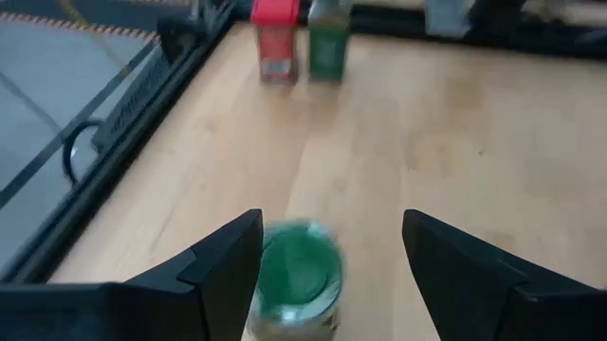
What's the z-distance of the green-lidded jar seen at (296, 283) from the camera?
12.0 cm

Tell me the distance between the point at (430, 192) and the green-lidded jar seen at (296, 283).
19.4 cm

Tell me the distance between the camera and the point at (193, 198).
26.9 cm

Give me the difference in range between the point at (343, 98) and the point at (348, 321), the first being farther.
14.3 cm

